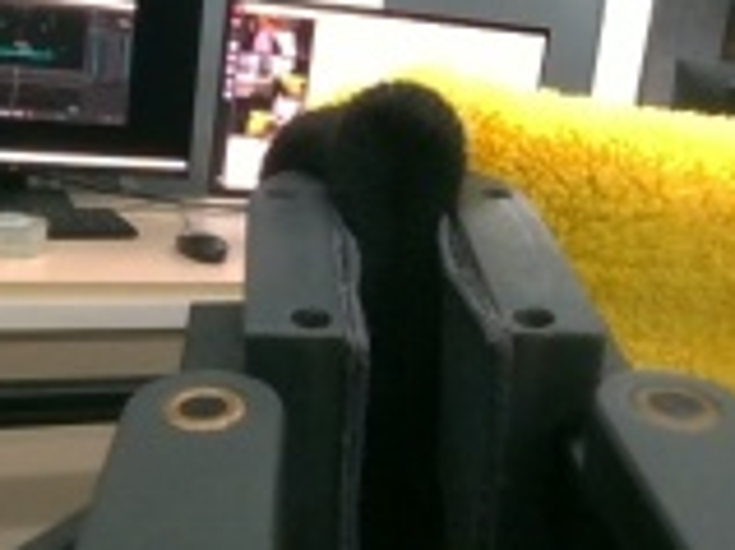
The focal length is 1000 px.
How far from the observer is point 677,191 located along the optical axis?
132 mm

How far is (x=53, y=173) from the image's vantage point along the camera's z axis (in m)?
1.630

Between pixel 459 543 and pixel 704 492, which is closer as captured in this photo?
pixel 704 492

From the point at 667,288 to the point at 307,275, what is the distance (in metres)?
0.065

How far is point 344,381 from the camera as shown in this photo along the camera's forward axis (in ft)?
0.268

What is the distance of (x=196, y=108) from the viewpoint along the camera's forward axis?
1.709 meters

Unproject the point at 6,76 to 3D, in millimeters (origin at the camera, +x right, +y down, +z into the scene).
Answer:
(-577, -317, 1534)

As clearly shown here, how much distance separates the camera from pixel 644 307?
13.6 cm

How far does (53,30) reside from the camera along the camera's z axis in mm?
1551

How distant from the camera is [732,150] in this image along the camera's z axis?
0.445ft

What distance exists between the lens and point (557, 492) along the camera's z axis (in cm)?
8.0

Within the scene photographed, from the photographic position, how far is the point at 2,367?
4.073 ft

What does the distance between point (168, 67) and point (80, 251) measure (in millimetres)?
418

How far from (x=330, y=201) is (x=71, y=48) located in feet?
5.204

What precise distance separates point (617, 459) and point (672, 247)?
0.230 feet

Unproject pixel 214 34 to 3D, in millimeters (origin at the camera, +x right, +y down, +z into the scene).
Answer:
(-267, -419, 1701)

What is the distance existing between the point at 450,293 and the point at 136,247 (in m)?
1.444

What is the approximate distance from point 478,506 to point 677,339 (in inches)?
2.67

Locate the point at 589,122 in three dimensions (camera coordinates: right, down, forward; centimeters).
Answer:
(2.8, -2.0, 13.1)

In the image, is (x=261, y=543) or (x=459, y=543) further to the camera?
(x=459, y=543)
